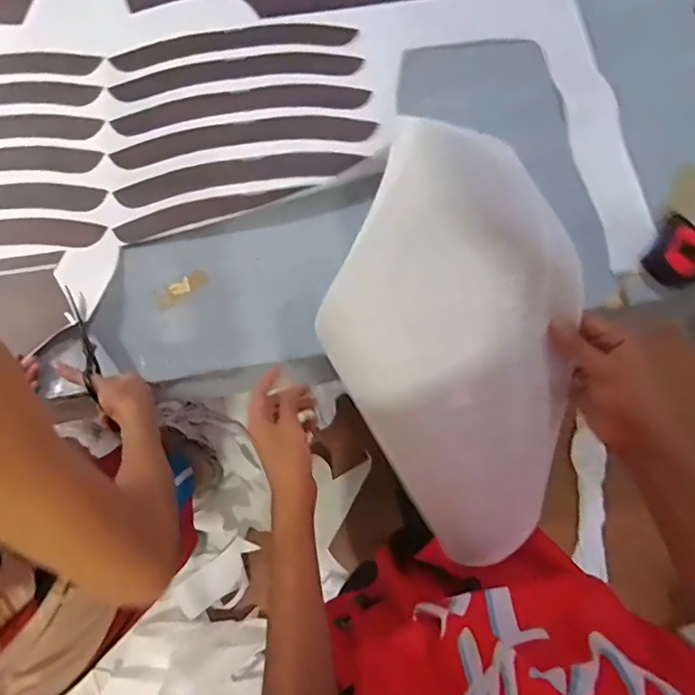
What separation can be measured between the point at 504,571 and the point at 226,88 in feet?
2.860

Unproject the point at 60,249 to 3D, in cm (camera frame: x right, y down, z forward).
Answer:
(-46.5, -15.8, 79.2)

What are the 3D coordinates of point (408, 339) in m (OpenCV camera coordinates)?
(0.052, -0.007, 0.437)

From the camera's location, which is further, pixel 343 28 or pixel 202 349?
pixel 343 28

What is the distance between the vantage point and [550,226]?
0.431 metres

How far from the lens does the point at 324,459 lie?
1.352m

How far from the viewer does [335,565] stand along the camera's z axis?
1313 mm

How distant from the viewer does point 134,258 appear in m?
0.789

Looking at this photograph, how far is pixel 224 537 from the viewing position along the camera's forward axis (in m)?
1.310

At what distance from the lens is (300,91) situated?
2.949 feet

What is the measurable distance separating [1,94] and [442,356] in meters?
0.965

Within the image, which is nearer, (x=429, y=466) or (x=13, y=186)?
(x=429, y=466)

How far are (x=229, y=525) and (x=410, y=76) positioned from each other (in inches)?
44.06

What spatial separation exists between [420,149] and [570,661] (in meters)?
0.379

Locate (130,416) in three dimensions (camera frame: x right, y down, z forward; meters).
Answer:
(-0.256, 0.081, 0.586)

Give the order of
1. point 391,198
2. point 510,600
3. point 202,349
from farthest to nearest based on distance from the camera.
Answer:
point 202,349 > point 510,600 > point 391,198

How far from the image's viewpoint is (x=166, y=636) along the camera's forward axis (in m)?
1.238

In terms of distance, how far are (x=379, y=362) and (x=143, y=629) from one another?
115.3 cm

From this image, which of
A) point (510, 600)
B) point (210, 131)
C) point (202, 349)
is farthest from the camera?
point (210, 131)

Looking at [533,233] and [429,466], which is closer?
[533,233]

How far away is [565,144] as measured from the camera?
2.706 ft

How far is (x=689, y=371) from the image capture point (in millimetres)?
1467

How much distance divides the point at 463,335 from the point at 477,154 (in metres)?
0.146
